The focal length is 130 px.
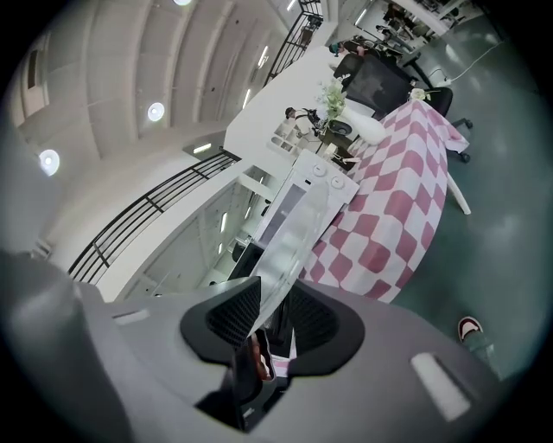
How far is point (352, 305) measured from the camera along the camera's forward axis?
2.50 inches

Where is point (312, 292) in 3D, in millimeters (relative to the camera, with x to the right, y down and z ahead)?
(24, 48, 80)

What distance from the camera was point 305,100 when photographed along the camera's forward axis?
7.342 feet

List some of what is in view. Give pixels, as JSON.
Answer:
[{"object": "plate", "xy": [289, 252]}]

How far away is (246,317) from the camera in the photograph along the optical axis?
0.298 feet

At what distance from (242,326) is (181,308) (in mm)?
52

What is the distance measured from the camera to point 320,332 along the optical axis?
0.219 feet

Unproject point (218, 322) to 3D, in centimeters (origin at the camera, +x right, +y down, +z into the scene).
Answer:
(-3.5, 6.0, 6.2)

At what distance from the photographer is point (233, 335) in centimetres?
7.6

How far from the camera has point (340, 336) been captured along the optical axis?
1.70 inches

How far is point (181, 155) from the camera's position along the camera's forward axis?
2752 mm

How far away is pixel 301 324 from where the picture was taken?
8.4 cm
